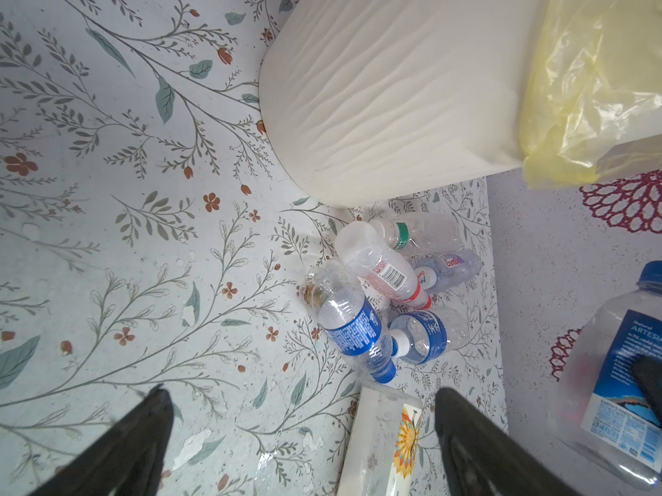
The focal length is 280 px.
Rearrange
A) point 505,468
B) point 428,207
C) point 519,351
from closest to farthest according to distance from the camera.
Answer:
point 505,468
point 428,207
point 519,351

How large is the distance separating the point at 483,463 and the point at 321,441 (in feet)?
0.91

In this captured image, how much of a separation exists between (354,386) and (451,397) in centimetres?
28.8

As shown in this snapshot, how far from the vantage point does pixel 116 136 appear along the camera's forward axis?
20.6 centimetres

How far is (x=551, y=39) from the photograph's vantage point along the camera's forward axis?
5.53 inches

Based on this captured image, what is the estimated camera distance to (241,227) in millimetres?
271

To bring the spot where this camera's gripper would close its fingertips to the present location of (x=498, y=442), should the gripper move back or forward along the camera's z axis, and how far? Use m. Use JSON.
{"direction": "back", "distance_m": 0.020}

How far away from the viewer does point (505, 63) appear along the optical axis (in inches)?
6.22

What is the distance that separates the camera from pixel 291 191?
0.32 metres

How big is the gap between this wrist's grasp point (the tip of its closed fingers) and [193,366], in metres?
0.17

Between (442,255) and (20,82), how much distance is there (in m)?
0.50

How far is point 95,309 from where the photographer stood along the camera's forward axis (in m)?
0.18

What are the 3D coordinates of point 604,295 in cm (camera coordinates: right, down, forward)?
(56.6, 9.3, 63.4)

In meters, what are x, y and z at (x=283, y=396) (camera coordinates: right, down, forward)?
(-0.050, 0.142, 0.281)

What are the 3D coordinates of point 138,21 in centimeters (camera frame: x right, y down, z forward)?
(-16.8, -18.6, 22.8)

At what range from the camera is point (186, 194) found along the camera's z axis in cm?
23.8

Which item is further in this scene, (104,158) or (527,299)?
(527,299)

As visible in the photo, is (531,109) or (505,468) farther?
(531,109)

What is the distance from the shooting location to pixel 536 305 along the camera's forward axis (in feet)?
2.33

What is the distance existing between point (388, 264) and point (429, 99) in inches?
7.15

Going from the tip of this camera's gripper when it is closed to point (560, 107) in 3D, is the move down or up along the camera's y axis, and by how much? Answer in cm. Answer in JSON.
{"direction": "up", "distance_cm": 11.8}

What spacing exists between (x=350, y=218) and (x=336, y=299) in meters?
0.14

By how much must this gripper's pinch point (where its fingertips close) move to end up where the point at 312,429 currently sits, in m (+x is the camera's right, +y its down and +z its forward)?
(-0.012, 0.133, 0.207)

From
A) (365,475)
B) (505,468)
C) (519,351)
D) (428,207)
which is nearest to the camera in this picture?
(505,468)

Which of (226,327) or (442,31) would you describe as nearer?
(442,31)

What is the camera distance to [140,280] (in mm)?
207

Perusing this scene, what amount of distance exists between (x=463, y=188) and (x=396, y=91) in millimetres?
537
